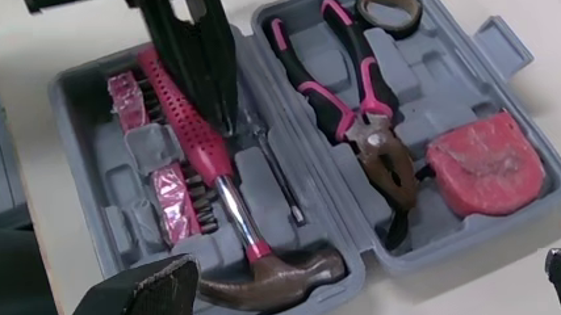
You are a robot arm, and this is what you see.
Which side should I shove the red tape measure from, left or right, so it slides out of the frame across the more distant side edge?
Right.

If detections are sorted by top-left-origin y in descending order, which comes first, the tape roll or the red tape measure?
The red tape measure.

Which way should a wrist camera swing, left or right, to re-center its view from the red tape measure to the tape roll?
Left.

Relative to the tape roll, is steering to the left a move away from or toward it?
Away from.

